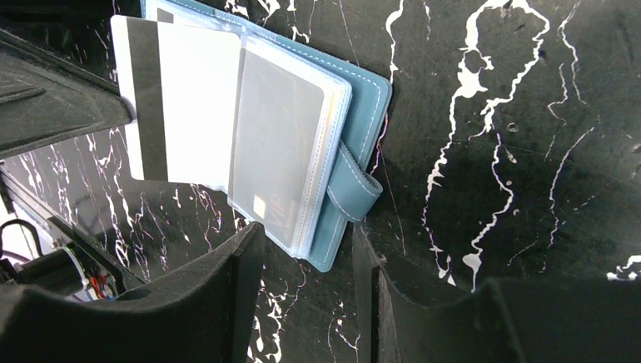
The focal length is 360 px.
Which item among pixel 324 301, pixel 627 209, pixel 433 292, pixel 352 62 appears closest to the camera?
pixel 433 292

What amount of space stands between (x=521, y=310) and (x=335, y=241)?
14.3 cm

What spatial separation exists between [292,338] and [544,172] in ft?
0.619

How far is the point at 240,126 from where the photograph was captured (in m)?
0.181

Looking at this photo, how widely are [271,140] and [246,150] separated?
0.020 meters

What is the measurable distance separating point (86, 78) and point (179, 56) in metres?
0.045

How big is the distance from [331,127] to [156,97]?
0.295ft

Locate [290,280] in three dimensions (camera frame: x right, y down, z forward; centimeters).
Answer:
(-1.8, 6.1, 22.1)

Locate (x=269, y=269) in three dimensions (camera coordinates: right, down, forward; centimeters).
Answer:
(-3.3, 5.6, 23.1)

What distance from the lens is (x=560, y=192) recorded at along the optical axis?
0.116 metres

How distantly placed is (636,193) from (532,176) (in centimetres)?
2.8

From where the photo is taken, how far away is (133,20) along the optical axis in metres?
0.156

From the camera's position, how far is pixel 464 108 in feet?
0.414

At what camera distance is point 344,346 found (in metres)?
0.211

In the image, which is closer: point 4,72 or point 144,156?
point 4,72

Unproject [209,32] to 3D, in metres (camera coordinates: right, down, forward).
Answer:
(-0.050, -0.067, 0.163)

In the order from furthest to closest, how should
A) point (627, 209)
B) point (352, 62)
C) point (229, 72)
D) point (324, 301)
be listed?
1. point (324, 301)
2. point (229, 72)
3. point (352, 62)
4. point (627, 209)

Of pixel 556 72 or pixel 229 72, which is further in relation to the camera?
pixel 229 72

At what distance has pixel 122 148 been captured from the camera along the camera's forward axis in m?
0.303

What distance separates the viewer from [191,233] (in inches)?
10.98

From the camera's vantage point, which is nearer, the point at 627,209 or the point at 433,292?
the point at 433,292

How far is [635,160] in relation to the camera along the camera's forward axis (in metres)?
0.102

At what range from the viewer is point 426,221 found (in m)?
0.150
